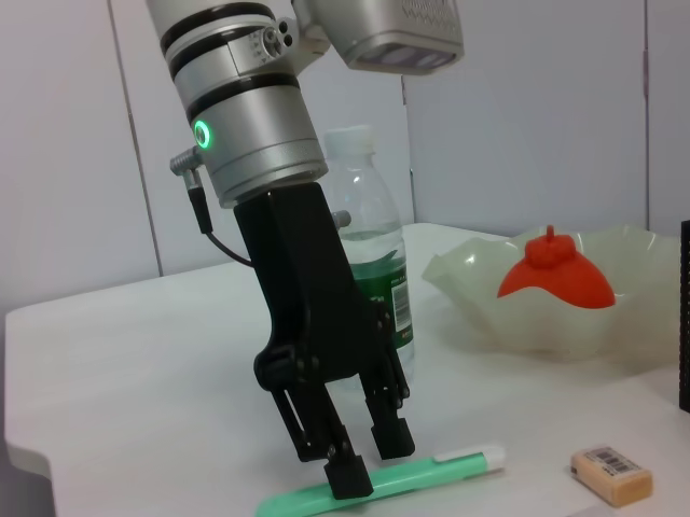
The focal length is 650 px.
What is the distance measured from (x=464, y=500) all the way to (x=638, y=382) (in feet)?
0.545

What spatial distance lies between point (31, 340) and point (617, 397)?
0.533m

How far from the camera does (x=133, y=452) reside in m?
0.400

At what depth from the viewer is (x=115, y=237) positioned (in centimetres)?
83.9

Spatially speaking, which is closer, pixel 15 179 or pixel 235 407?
pixel 235 407

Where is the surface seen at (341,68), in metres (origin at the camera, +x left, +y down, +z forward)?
(0.016, -0.277, 0.946)

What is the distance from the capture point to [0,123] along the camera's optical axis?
2.488 ft

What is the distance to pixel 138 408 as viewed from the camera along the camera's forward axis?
1.514 feet

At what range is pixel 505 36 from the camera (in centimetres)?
81.5

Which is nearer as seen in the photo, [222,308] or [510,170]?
[222,308]

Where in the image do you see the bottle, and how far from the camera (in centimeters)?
[372, 269], 42.2 centimeters

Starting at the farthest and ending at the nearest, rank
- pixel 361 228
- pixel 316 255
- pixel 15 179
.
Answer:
pixel 15 179 → pixel 361 228 → pixel 316 255

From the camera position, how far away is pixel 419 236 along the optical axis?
93.4 cm

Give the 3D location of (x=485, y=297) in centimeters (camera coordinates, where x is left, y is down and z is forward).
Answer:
(-11.5, 3.2, 56.1)

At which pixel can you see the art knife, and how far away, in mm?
(388,480), 324 mm

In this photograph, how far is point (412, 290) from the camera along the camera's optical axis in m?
0.670

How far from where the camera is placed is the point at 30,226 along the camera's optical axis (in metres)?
0.790

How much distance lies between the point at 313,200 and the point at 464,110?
0.652 metres

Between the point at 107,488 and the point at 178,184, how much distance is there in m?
0.561
